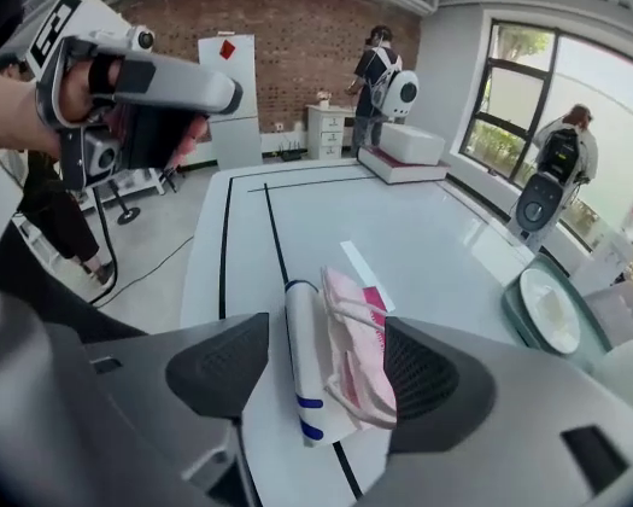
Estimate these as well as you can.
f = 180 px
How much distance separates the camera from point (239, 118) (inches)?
61.5
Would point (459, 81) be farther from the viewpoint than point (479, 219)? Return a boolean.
true
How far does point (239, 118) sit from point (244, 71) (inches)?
19.5
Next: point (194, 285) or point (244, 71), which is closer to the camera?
point (194, 285)
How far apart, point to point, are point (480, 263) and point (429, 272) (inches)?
4.2
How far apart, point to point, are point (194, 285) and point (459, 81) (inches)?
133.9
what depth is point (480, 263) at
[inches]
9.2
